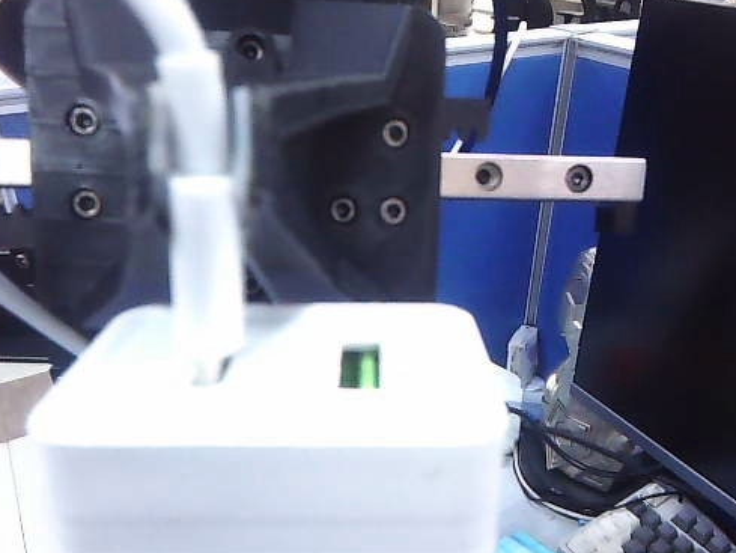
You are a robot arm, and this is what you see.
Distance from point (629,404) to point (79,94) in centimetres?
56.7 centimetres
the depth at point (21,502) in centimetres?
168.2 centimetres
Looking at this photo, would you say point (655,528) is nearer to the camera than point (88,317)? Answer yes or no.
no
Range to point (678,538) in centimetres?
67.1 centimetres
